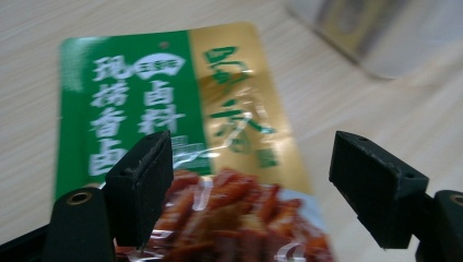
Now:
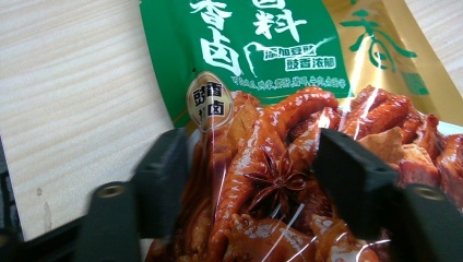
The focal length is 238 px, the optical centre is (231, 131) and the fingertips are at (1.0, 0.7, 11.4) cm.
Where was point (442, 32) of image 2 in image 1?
[303, 104]
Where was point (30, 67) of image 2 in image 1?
out of view
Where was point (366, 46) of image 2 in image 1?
[229, 133]
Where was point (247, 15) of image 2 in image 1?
[137, 116]
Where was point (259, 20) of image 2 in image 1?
[142, 120]
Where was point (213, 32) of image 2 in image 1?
[103, 143]
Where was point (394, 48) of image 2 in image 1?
[255, 129]
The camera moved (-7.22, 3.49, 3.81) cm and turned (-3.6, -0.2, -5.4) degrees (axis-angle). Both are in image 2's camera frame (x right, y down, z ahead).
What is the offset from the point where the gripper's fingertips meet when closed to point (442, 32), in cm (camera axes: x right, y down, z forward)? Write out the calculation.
In image 1: (303, 104)
Lens distortion: small
With the camera's turn undone = (303, 104) rotated by (3.6, 0.2, 5.4) degrees = (307, 96)
Disparity in x = 307 - 442 = -135 px
Pixels from centre = 307 - 231 = 76 px
Depth = (focal length * move right - pixels from centre * move ahead) / disparity = (238 * (-7.22) - 76 * 3.81) / (-135) = (-1718.36 - 289.56) / (-135) = -2007.92 / (-135) = 14.9 cm
Right of the camera = (x - centre x) * depth / focal length = (442 - 231) * 14.9 / 238 = 13.2 cm
Down from the camera = (y - centre y) * depth / focal length = (32 - 131) * 14.9 / 238 = -6.2 cm
From the fingertips = (right, down, depth) - fingertips = (13.2, -6.2, 14.9) - (1.0, 0.7, 11.4) = (12.2, -6.9, 3.5) cm
Between the fingers? no
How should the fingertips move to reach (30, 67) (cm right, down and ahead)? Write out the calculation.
In image 1: out of view, so can't triangulate
Estimated depth ≈ 12.9 cm
Right of the camera ≈ -11.1 cm
Down from the camera ≈ -3.5 cm
From the fingertips = (right, down, depth) - fingertips = (-11.1, -3.5, 12.9) - (1.0, 0.7, 11.4) = (-12.1, -4.2, 1.5) cm
Between the fingers? no
